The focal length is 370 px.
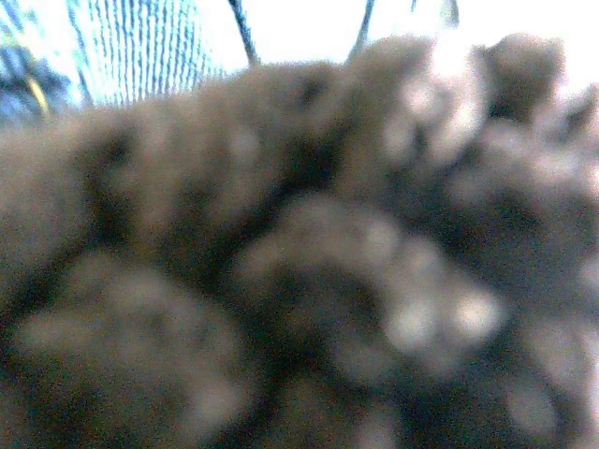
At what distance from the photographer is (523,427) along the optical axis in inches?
1.92

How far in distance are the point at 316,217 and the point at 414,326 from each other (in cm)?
2.2

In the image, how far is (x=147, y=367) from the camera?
5.6 cm

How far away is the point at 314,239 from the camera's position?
5.8cm

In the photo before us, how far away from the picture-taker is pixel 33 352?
0.06 m

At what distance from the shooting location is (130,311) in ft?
0.19

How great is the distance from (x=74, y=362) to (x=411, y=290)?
52mm

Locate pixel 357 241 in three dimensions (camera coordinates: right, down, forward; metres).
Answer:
(0.009, 0.003, 0.057)

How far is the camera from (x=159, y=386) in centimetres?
5.6

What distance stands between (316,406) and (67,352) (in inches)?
1.53

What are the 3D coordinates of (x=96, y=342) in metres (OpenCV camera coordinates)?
(-0.031, 0.019, 0.057)

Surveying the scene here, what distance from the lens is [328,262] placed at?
57 millimetres

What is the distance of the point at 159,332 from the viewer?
58 mm

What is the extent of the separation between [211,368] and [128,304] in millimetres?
17

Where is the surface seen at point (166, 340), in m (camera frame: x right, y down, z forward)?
(-0.021, 0.019, 0.058)

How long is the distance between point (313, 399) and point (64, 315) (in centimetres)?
4.2

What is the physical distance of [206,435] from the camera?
0.180 feet
